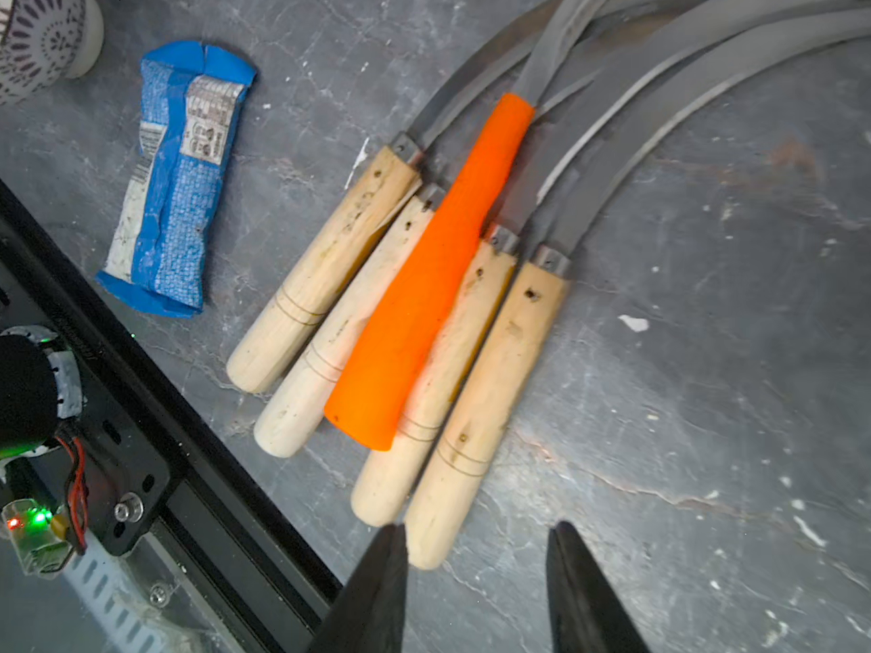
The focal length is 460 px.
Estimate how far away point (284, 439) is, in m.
0.20
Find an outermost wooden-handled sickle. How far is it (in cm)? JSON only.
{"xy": [514, 342], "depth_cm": 18.2}
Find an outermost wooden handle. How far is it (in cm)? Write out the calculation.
Location: (343, 243)
Opposite edges: (240, 387), (402, 161)
Size in the image = √((402 − 240)² + (387 − 161)²) = 278 px
Actual size ≈ 12.4 cm
Depth = focal length × actual size / size in the image = 460 × 12.4 / 278 = 20.5 cm
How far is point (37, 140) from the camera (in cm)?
27.8
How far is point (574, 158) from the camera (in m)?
0.19
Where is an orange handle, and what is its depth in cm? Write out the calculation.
Location: (365, 403)
Opposite edges: (352, 437), (503, 96)
Size in the image = √((503 − 352)² + (437 − 96)²) = 373 px
Actual size ≈ 14.1 cm
Depth = focal length × actual size / size in the image = 460 × 14.1 / 373 = 17.4 cm
